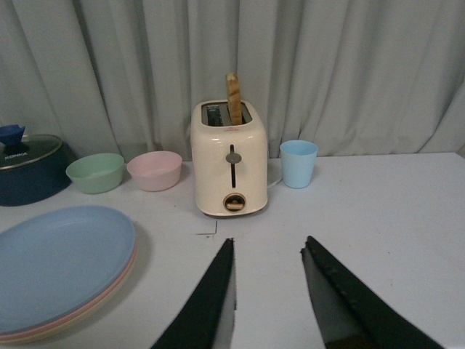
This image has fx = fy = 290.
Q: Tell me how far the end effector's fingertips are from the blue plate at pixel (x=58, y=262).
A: approximately 0.441 m
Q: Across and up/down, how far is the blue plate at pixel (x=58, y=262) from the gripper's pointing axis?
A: left 0.271 m and down 0.256 m
